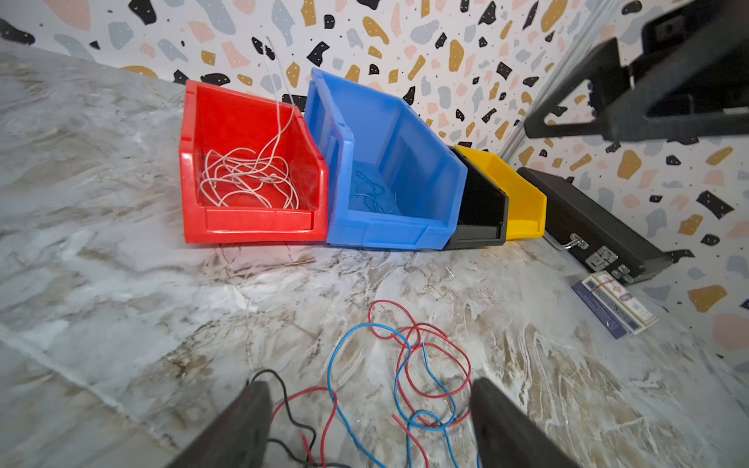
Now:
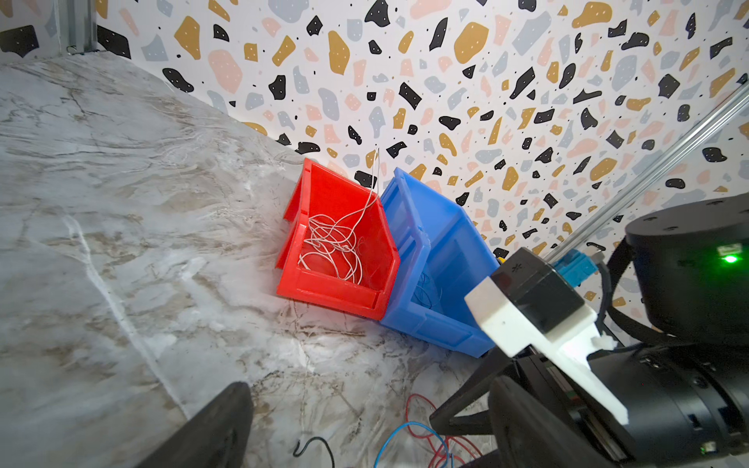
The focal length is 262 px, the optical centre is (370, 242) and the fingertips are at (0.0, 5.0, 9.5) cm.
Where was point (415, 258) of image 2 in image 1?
[341, 159]
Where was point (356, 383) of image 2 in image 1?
[309, 309]
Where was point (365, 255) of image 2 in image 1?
[299, 179]
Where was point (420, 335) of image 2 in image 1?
[374, 243]
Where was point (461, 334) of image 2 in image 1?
[417, 228]
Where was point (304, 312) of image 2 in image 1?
[237, 256]
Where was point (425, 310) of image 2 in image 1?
[369, 215]
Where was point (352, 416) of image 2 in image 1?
[308, 340]
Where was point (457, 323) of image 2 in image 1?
[409, 218]
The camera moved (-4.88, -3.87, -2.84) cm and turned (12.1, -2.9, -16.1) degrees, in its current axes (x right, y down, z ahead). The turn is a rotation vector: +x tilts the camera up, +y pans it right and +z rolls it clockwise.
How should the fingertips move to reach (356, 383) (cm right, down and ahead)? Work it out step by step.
Match in image 1: (309, 309)
Lens distortion: small
With the camera's turn undone = (309, 309) rotated by (-12.1, 2.9, 16.1) degrees = (294, 351)
Parallax in x = 294 - 356 = -62 px
Pixels from centre = 294 - 370 = -76 px
Depth = (focal length * move right - pixels from centre * move ahead) / parallax = (262 * (-4.88) - (-76) * (-2.84)) / (-62) = (-1278.56 - 215.84) / (-62) = -1494.4 / (-62) = 24.1 cm
Right of the camera: about -1.3 cm
Down from the camera: about 12.1 cm
From the fingertips = (right, down, depth) - fingertips = (-1.3, 12.1, 24.1) - (0.0, 5.0, 9.5) = (-1.3, 7.1, 14.6) cm
Between the fingers? no
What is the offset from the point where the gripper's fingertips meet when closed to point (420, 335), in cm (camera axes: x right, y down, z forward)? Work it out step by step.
Match in image 1: (374, 243)
Lens distortion: small
With the camera's turn undone = (374, 243) rotated by (-12.1, 2.9, 16.1) degrees = (379, 302)
Parallax in x = 379 - 420 = -41 px
Pixels from centre = 379 - 370 = 9 px
Depth = (focal length * move right - pixels from centre * move ahead) / parallax = (262 * (-4.88) - 9 * (-2.84)) / (-41) = (-1278.56 - (-25.56)) / (-41) = -1253 / (-41) = 30.6 cm
Right of the camera: about 5.8 cm
Down from the camera: about 10.1 cm
From the fingertips = (right, down, depth) - fingertips = (5.8, 10.1, 30.6) - (0.0, 5.0, 9.5) = (5.8, 5.1, 21.1) cm
Between the fingers? no
